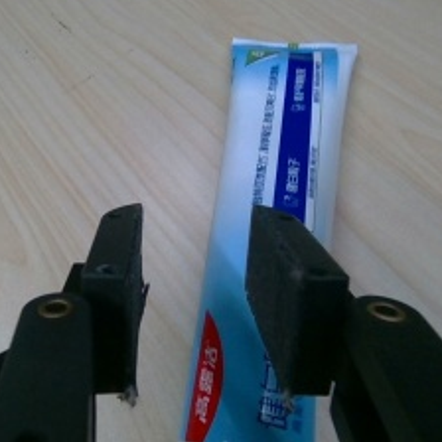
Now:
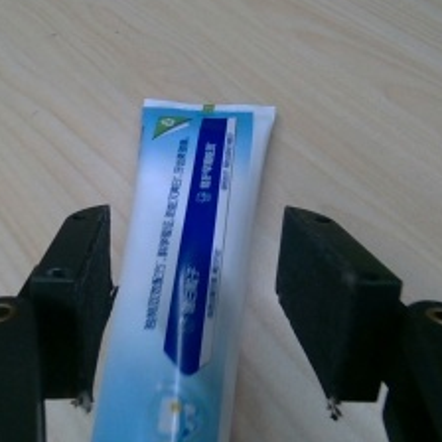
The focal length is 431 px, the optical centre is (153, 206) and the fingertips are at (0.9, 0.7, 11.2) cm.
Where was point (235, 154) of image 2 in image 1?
[324, 76]
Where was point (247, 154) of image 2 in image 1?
[335, 78]
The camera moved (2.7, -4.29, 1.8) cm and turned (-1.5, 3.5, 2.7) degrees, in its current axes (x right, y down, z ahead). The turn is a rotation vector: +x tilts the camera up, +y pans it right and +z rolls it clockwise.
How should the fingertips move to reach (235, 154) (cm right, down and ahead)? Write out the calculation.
In image 1: (324, 76)
Lens distortion: small
Without the rotation = (324, 76) rotated by (1.5, -3.5, -2.7) degrees = (289, 59)
Shift in y = 59 − 154 = -95 px
Pixels from centre = 59 − 206 = -147 px
Depth = (focal length × move down − pixels from centre × move ahead) ÷ shift = (431 × (-4.29) − (-147) × 1.8) ÷ (-95) = (-1848.99 − (-264.6)) ÷ (-95) = -1584.39 ÷ (-95) = 16.7 cm
Right of the camera = (x − centre x) × depth ÷ focal length = (235 − 153) × 16.7 ÷ 431 = 3.2 cm
Down from the camera = (y − centre y) × depth ÷ focal length = (154 − 206) × 16.7 ÷ 431 = -2.0 cm
From the fingertips = (right, down, depth) − fingertips = (3.2, -2.0, 16.7) − (0.9, 0.7, 11.2) = (2.3, -2.7, 5.5) cm
Between the fingers? no
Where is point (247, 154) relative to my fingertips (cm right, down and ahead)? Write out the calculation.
In image 1: (335, 78)
Lens distortion: small
Without the rotation = (335, 78) rotated by (1.5, -3.5, -2.7) degrees = (300, 61)
Shift in y = 61 − 154 = -93 px
Pixels from centre = 61 − 206 = -145 px
Depth = (focal length × move down − pixels from centre × move ahead) ÷ shift = (431 × (-4.29) − (-145) × 1.8) ÷ (-93) = (-1848.99 − (-261)) ÷ (-93) = -1587.99 ÷ (-93) = 17.1 cm
Right of the camera = (x − centre x) × depth ÷ focal length = (247 − 153) × 17.1 ÷ 431 = 3.7 cm
Down from the camera = (y − centre y) × depth ÷ focal length = (154 − 206) × 17.1 ÷ 431 = -2.1 cm
From the fingertips = (right, down, depth) − fingertips = (3.7, -2.1, 17.1) − (0.9, 0.7, 11.2) = (2.8, -2.8, 5.9) cm
Between the fingers? no
